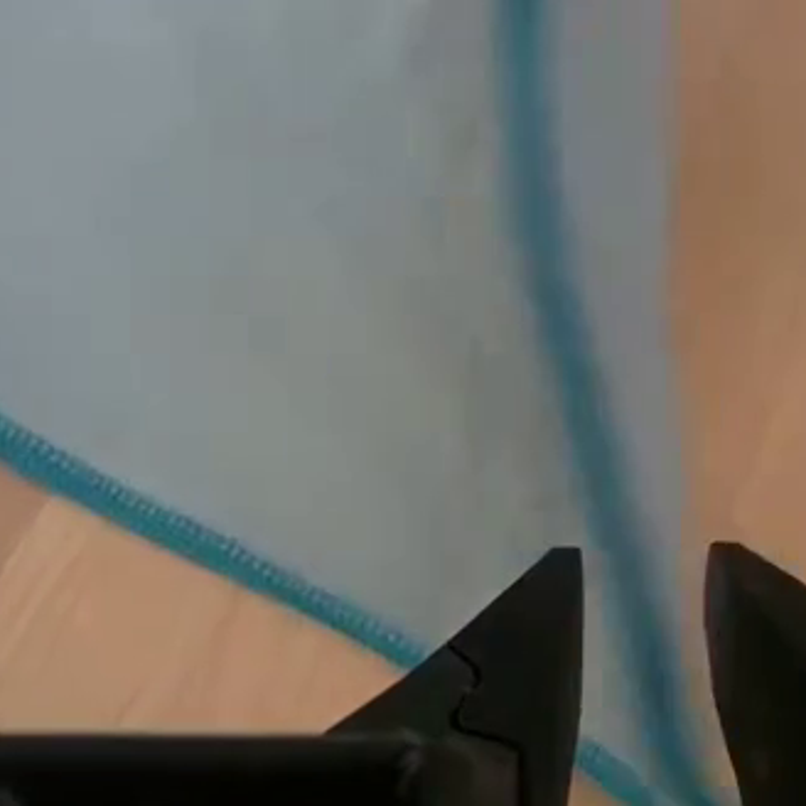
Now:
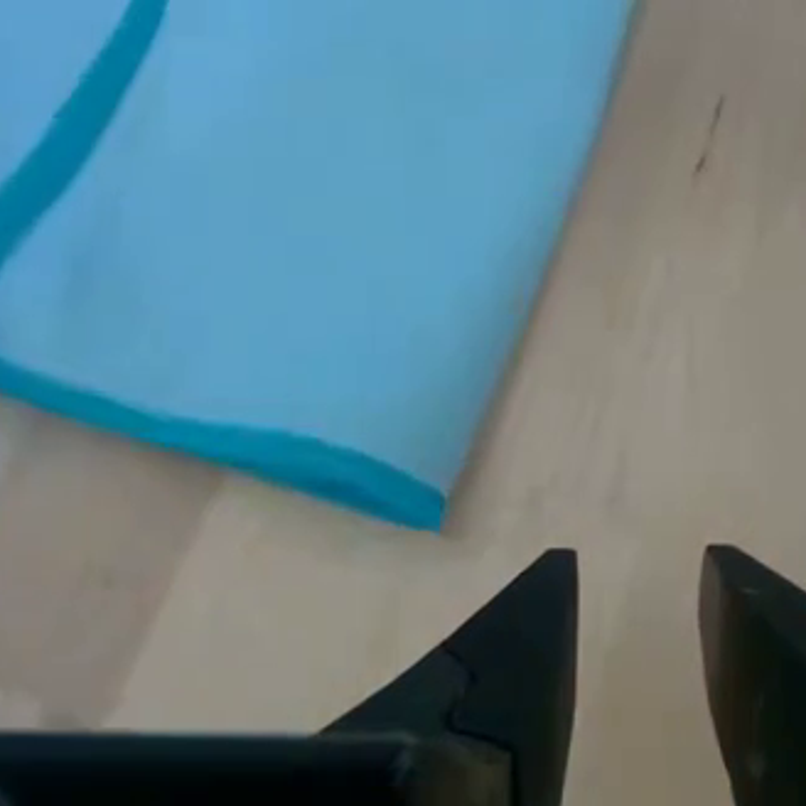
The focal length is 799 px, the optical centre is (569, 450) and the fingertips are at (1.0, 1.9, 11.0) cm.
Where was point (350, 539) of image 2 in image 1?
[168, 571]
